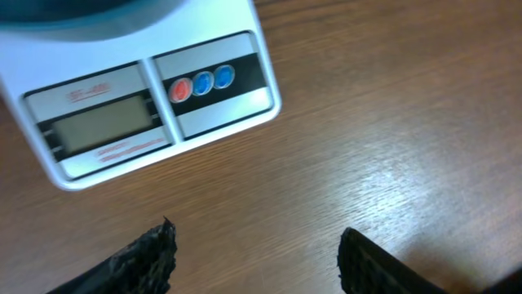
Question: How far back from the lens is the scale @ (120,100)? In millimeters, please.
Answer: About 162 millimeters.

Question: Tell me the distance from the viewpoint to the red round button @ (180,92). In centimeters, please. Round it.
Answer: About 17 centimeters.

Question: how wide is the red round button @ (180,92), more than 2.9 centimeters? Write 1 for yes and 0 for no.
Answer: 0

